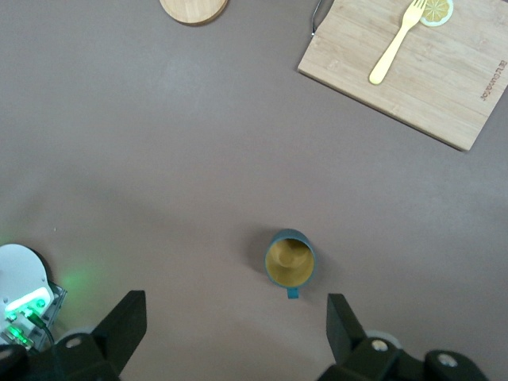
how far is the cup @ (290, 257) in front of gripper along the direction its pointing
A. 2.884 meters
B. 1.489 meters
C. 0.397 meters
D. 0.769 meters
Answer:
C. 0.397 meters
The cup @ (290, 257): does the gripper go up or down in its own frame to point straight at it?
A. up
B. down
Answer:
B. down
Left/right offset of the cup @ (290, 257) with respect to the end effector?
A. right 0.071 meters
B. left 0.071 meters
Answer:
A. right 0.071 meters
